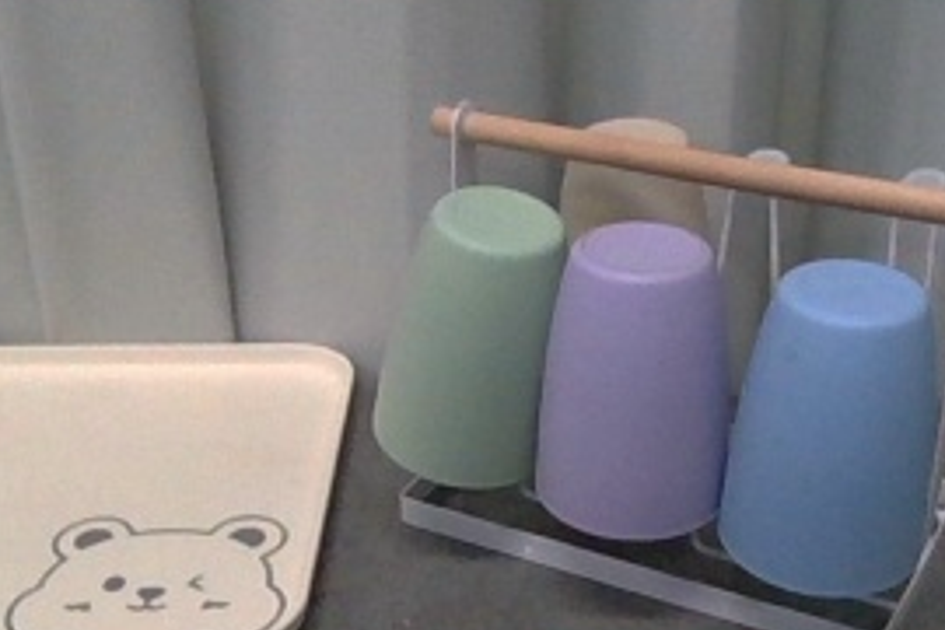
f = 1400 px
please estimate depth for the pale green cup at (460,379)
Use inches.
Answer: Estimated at 22.0 inches.
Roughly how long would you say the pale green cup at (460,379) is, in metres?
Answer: My estimate is 0.123 metres.
